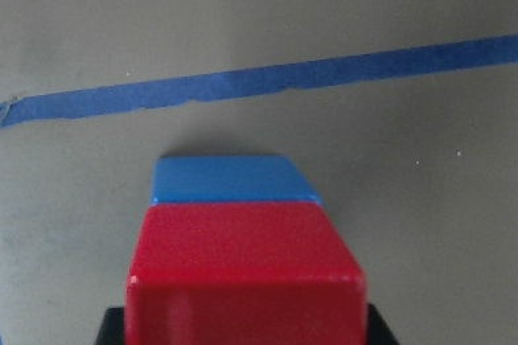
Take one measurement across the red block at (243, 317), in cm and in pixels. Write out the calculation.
True span ≈ 5.2 cm
Endpoints: (126, 317), (365, 317)
Span in pixels = 365 - 126 = 239 px
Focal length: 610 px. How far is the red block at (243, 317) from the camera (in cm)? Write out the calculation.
Depth = focal length * true span / span in pixels = 610 * 5.2 / 239 = 13.3 cm
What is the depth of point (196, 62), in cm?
21.6
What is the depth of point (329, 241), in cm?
14.8
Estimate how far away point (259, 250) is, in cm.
14.4
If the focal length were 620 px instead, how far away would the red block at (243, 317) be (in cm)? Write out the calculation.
Depth = focal length * true span / span in pixels = 620 * 5.2 / 239 = 13.5 cm
